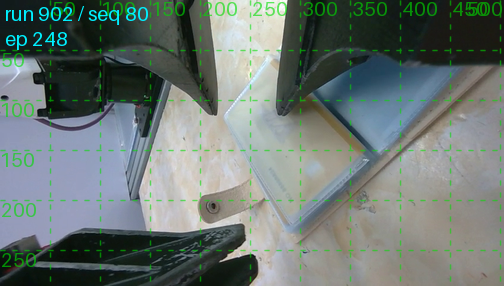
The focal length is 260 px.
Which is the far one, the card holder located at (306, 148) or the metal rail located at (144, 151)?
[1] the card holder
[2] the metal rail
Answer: [2]
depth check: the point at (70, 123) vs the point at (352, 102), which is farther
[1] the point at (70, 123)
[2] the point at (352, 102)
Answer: [1]
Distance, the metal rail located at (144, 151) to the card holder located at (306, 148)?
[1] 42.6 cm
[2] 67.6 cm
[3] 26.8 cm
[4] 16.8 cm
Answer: [1]
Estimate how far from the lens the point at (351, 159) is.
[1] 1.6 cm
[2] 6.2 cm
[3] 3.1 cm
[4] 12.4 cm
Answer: [4]
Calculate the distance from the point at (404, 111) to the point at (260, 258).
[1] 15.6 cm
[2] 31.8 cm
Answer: [1]
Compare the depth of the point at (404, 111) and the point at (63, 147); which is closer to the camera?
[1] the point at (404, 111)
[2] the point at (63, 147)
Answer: [1]
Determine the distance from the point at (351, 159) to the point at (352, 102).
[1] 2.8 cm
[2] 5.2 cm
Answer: [1]
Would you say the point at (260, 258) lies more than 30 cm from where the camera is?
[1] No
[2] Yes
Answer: [1]
